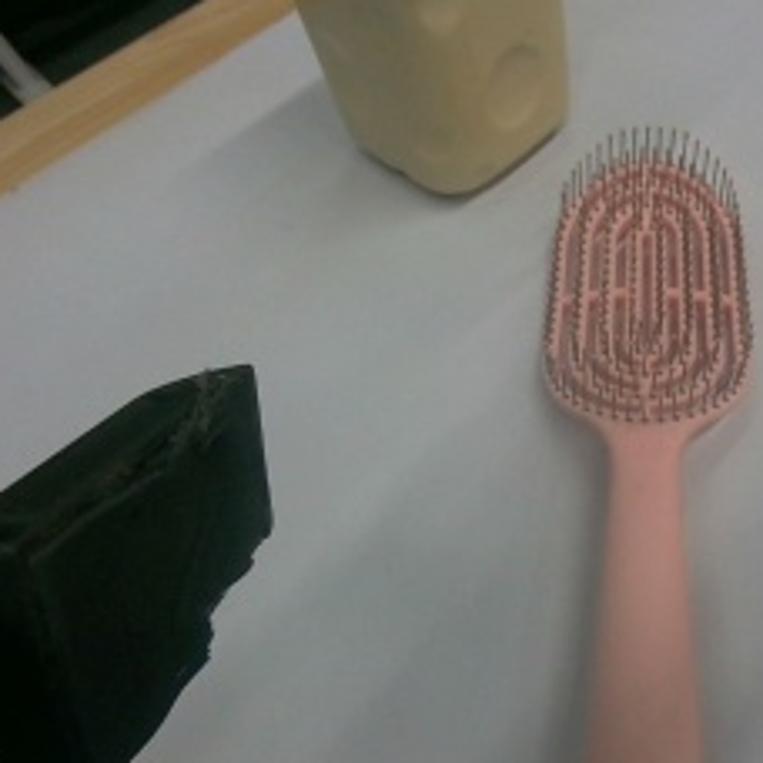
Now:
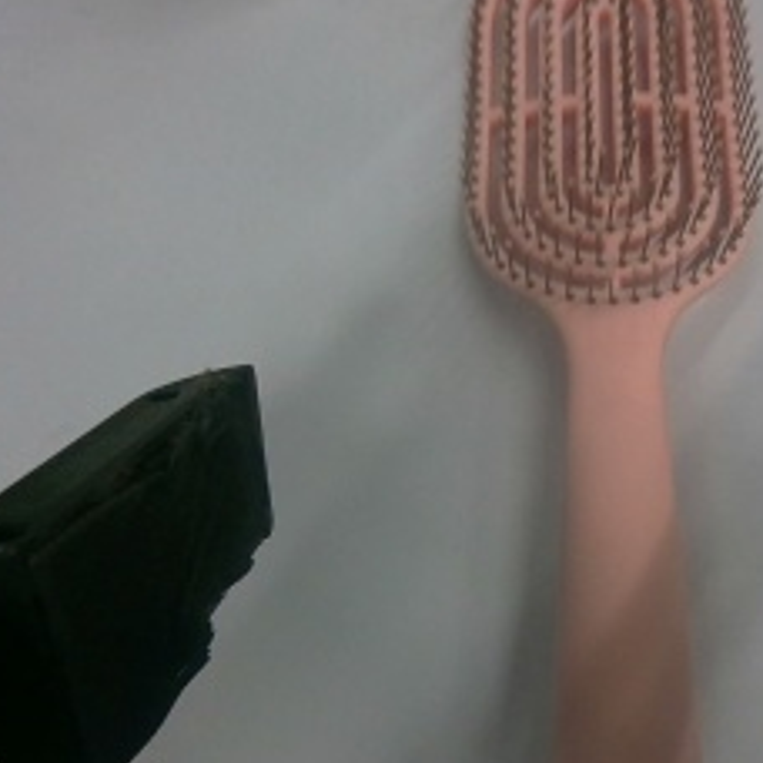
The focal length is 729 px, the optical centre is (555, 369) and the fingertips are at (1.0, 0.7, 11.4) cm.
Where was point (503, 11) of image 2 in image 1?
[577, 233]
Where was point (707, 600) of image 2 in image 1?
[723, 688]
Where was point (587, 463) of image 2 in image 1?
[621, 530]
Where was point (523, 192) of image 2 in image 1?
[584, 349]
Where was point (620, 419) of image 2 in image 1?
[647, 500]
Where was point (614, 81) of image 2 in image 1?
[651, 280]
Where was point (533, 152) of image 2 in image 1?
[593, 324]
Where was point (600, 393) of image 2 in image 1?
[633, 482]
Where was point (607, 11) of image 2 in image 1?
[648, 235]
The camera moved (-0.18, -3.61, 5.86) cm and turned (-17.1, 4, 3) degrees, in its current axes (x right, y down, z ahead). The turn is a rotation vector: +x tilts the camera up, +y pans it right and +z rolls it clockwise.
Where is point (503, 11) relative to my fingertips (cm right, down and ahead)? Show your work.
In image 1: (577, 233)
Lens distortion: small, but the point shifts too little to triangulate reliably
Estimated depth ≈ 19.7 cm
Right of the camera = (x - centre x) · depth / focal length = (503 - 555) · 19.7 / 729 = -1.4 cm
Down from the camera = (y - centre y) · depth / focal length = (11 - 369) · 19.7 / 729 = -9.7 cm
Offset = (right, down, depth) - fingertips = (-1.4, -9.7, 19.7) - (1.0, 0.7, 11.4) = (-2.4, -10.4, 8.3) cm
Between the fingers? no
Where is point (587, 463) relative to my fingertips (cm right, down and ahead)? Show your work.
In image 1: (621, 530)
Lens distortion: small
Corrected for the turn = (621, 530) rotated by (17.1, -4, -3) degrees = (571, 307)
Parallax in y = 307 - 463 = -156 px
Pixels from centre = 307 - 369 = -62 px
Depth = (focal length · move down - pixels from centre · move ahead) / parallax = (729 · (-3.61) - (-62) · 5.86) / (-156) = (-2631.69 - (-363.32)) / (-156) = -2268.37 / (-156) = 14.5 cm
Right of the camera = (x - centre x) · depth / focal length = (587 - 555) · 14.5 / 729 = 0.6 cm
Down from the camera = (y - centre y) · depth / focal length = (463 - 369) · 14.5 / 729 = 1.9 cm
Offset = (right, down, depth) - fingertips = (0.6, 1.9, 14.5) - (1.0, 0.7, 11.4) = (-0.4, 1.2, 3.1) cm
Between the fingers? no
